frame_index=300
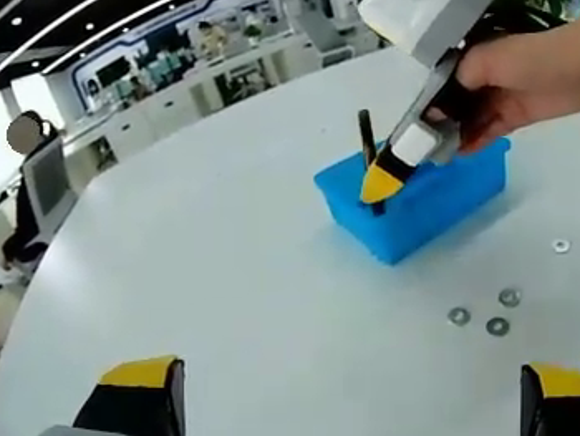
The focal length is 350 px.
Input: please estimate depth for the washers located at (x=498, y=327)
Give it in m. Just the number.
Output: 0.202
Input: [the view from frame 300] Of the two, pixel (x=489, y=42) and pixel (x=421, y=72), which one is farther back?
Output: pixel (x=421, y=72)
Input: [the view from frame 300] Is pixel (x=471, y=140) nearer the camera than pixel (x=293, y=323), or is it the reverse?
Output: pixel (x=471, y=140)
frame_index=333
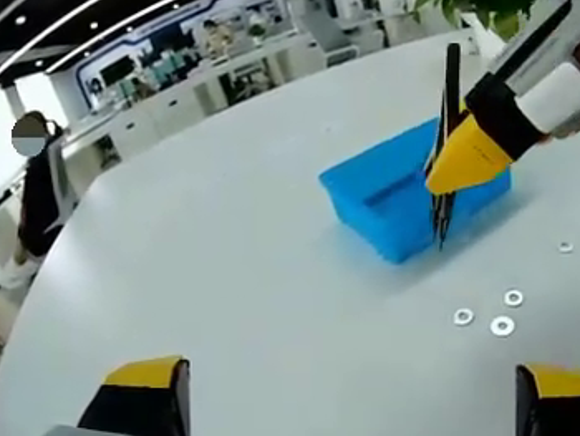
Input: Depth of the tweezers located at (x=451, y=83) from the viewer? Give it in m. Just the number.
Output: 0.148
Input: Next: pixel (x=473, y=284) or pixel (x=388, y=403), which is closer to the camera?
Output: pixel (x=388, y=403)
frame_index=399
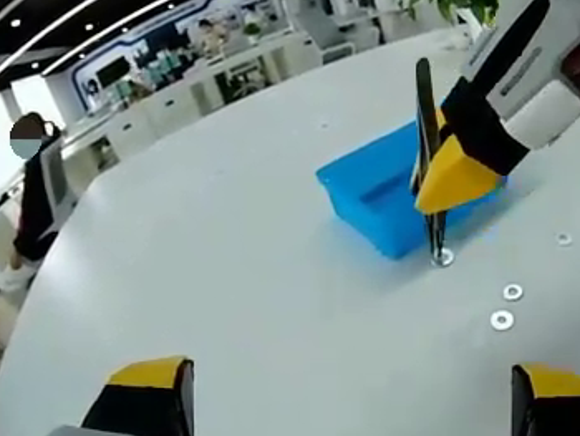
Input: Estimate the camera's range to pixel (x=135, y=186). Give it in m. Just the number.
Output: 0.768
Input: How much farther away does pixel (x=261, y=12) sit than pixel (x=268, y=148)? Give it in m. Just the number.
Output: 4.024
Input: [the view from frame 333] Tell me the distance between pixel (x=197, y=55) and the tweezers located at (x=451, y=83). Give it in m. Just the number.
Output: 5.234
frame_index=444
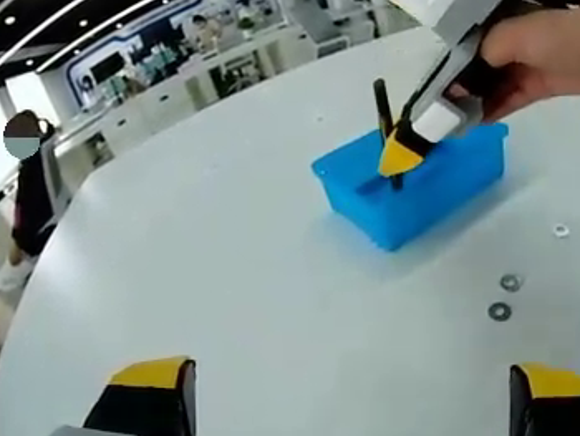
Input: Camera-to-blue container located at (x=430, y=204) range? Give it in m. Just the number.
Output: 0.280
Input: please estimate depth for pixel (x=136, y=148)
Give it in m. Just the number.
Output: 1.017
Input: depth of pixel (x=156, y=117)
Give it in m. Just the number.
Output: 2.445
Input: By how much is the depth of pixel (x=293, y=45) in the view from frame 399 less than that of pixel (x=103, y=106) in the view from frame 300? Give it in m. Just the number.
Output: 1.987
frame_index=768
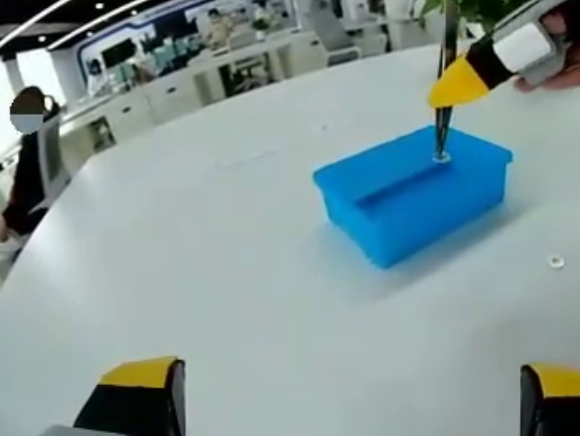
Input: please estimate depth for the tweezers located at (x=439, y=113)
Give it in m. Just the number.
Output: 0.225
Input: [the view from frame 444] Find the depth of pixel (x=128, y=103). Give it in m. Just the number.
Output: 2.352
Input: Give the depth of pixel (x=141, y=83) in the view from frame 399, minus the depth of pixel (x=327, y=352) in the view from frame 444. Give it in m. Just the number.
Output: 4.374
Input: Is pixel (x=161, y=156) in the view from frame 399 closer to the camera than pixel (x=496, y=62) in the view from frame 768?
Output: no
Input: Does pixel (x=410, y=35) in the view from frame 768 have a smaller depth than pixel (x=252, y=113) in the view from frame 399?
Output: no
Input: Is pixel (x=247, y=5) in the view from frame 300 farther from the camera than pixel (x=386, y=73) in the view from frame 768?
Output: yes
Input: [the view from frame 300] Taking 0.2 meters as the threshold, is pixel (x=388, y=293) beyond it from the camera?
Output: yes
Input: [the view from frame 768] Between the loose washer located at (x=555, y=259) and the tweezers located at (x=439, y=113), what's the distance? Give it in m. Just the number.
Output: 0.159
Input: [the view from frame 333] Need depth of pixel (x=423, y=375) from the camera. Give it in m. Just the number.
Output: 0.201
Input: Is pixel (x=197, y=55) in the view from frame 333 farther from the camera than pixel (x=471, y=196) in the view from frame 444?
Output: yes
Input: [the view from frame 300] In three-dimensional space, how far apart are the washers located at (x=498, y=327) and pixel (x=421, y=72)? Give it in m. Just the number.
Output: 0.691
